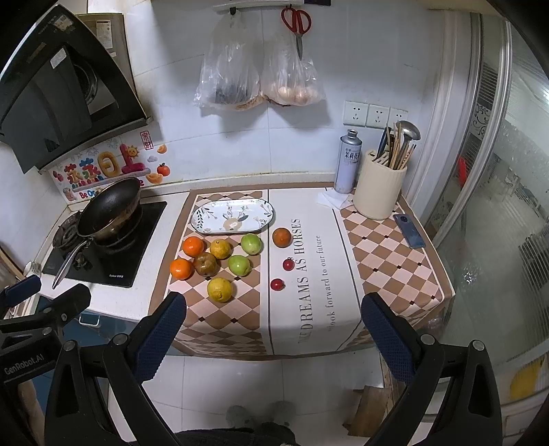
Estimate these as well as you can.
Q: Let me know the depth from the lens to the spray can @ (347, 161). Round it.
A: 67 centimeters
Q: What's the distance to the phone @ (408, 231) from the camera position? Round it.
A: 62 centimeters
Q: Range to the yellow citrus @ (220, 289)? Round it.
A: 47 centimeters
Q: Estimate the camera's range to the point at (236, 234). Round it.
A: 65 centimeters
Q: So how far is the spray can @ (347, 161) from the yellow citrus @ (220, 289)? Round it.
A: 57 centimeters
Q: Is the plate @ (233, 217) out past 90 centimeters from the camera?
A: no
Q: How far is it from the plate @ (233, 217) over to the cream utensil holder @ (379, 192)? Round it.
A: 48 centimeters
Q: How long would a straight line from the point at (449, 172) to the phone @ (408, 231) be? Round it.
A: 31 centimeters
